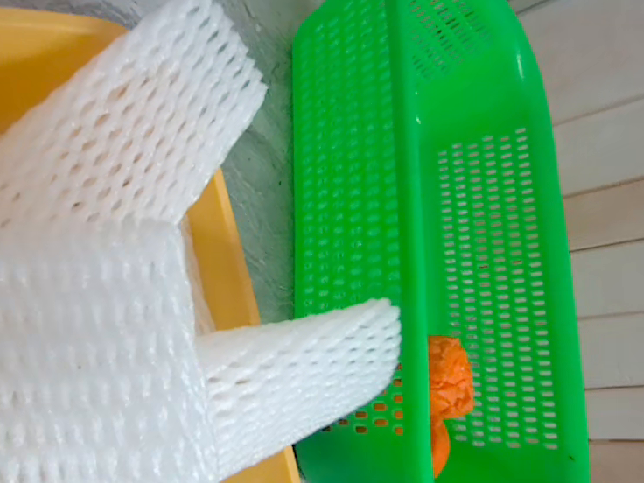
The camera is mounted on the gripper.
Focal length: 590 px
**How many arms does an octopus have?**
An octopus has eight arms.

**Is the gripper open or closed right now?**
The gripper looks open, with its two net-covered fingers spread apart.

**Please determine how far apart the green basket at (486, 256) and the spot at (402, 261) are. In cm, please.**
Taking depth into account, the green basket at (486, 256) and the spot at (402, 261) are 24.7 centimetres apart.

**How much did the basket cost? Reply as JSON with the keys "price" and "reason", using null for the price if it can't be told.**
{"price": null, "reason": "The photo does not show what the basket cost."}

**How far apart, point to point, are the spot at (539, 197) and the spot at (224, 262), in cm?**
The spot at (539, 197) and the spot at (224, 262) sit about 34.9 centimetres from each other.

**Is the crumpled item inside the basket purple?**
No, the crumpled item in the basket is orange.

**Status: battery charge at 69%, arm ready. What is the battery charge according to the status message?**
The battery charge is 69%.

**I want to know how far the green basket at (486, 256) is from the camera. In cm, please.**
The depth of the green basket at (486, 256) is 53.1 centimetres.

